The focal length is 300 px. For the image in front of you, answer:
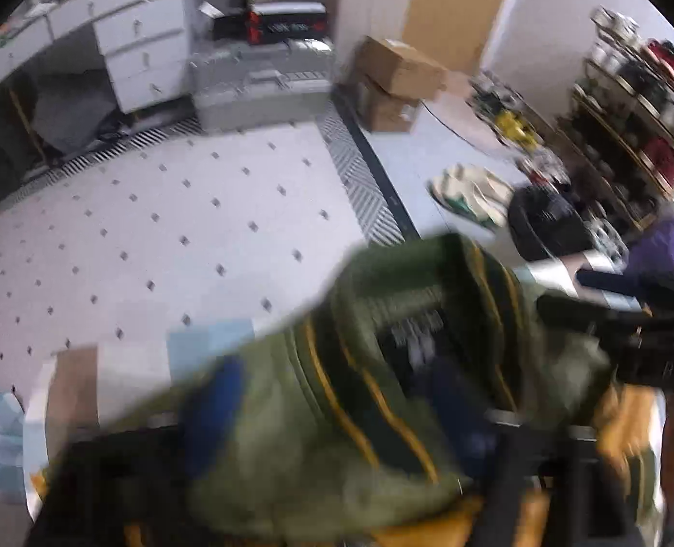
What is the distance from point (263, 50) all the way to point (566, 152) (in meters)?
1.28

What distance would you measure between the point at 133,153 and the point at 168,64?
1.167 feet

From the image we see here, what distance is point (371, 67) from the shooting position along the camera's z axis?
816mm

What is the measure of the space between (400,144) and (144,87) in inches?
38.67

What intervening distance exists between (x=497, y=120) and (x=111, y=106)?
5.427ft

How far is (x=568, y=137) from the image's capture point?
3.083 feet

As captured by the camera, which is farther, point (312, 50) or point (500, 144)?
point (500, 144)

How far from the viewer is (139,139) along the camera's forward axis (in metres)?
0.85

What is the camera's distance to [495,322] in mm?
123

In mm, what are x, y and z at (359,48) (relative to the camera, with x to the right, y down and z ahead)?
(85, -822, 865)

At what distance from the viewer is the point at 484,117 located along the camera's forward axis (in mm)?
1130

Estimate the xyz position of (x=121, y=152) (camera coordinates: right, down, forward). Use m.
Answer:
(-0.784, -0.450, 0.820)

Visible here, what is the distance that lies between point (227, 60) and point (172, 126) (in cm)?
36.7

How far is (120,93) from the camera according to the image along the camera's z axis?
30.09 inches

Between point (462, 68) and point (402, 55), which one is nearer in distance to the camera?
point (402, 55)

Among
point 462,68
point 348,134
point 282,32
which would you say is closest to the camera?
point 282,32

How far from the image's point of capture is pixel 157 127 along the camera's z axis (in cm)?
88.8

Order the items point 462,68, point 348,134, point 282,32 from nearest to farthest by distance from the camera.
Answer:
1. point 282,32
2. point 348,134
3. point 462,68

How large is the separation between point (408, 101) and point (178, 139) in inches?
30.77

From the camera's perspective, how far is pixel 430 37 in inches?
49.11

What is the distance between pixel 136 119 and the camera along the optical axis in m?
0.91

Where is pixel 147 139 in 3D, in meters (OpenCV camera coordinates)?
(-0.688, -0.498, 0.854)

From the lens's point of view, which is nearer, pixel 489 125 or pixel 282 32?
pixel 282 32
